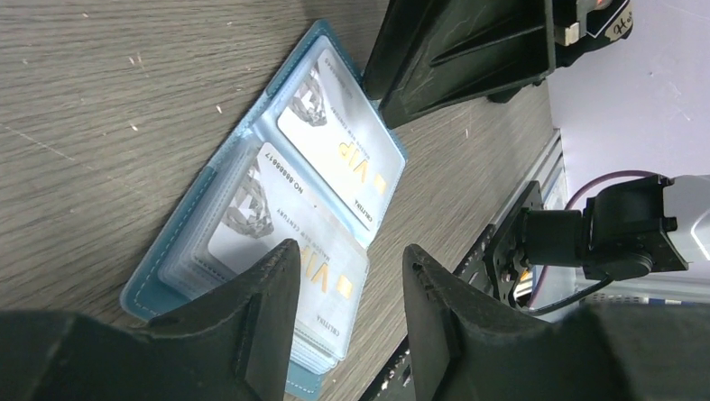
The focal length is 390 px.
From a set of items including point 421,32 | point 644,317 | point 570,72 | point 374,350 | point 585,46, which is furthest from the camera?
point 570,72

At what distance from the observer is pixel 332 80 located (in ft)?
0.63

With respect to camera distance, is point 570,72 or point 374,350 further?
point 570,72

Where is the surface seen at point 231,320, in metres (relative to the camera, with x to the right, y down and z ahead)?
(-0.023, 0.023, 0.073)

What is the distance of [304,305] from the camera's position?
6.39 inches

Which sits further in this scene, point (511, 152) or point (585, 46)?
point (585, 46)

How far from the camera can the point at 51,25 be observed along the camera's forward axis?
113mm

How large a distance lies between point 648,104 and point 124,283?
0.71m

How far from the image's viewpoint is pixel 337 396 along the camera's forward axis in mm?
206

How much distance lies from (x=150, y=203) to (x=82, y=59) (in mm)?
48

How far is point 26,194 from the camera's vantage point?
108mm

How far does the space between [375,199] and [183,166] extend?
10.8cm

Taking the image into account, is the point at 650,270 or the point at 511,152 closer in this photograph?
the point at 650,270

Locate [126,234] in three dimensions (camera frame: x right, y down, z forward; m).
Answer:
(-0.075, 0.011, 0.128)

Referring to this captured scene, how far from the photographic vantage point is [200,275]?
0.420ft

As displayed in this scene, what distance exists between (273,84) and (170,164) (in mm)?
59

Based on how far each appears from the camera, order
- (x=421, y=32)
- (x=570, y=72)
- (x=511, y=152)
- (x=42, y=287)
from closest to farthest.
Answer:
1. (x=42, y=287)
2. (x=421, y=32)
3. (x=511, y=152)
4. (x=570, y=72)

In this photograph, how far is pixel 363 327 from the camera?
22.6 centimetres

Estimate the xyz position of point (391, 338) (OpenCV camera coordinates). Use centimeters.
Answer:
(2.3, 8.8, 24.8)

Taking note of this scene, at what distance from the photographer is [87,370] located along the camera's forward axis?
3.7cm

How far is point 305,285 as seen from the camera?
16.4 cm

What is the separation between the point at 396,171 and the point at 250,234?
0.12 meters
